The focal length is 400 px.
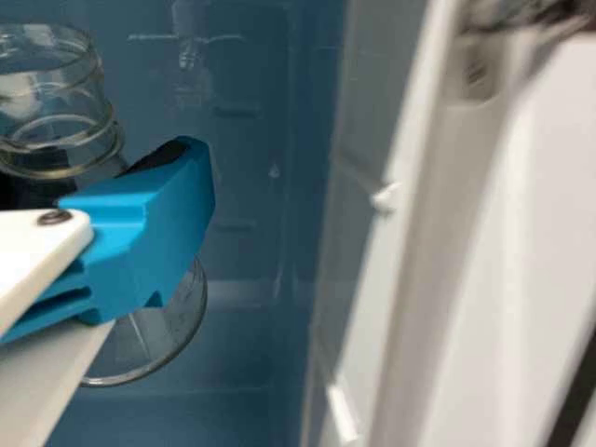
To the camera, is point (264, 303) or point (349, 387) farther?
point (264, 303)

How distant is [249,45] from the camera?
0.278 metres

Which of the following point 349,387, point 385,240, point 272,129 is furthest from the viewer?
point 272,129

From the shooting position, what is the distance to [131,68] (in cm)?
27.5

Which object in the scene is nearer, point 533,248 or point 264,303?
point 533,248

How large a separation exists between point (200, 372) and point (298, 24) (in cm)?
29.5

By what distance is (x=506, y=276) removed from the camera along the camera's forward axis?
3.65 inches

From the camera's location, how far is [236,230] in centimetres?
32.4

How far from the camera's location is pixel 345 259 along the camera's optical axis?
0.505 ft

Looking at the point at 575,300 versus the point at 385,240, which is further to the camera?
the point at 385,240

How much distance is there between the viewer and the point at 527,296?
0.293 feet

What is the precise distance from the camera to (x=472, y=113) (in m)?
0.096

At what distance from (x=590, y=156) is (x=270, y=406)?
33.2 centimetres

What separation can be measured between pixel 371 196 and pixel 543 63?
58 millimetres

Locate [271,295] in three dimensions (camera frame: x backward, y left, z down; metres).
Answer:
(-0.347, 0.020, 0.061)

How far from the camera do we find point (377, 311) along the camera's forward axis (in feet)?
0.403

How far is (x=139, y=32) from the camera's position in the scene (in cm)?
26.8

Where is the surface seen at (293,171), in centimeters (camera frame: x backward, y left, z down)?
(-29.9, 0.0, -3.9)

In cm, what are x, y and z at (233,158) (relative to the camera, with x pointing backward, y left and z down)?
(-30.4, 4.6, -4.9)

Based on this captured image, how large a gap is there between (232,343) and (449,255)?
289 millimetres

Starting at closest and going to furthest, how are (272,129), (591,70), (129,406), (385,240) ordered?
(591,70), (385,240), (272,129), (129,406)

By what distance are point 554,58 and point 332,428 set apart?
0.499 ft
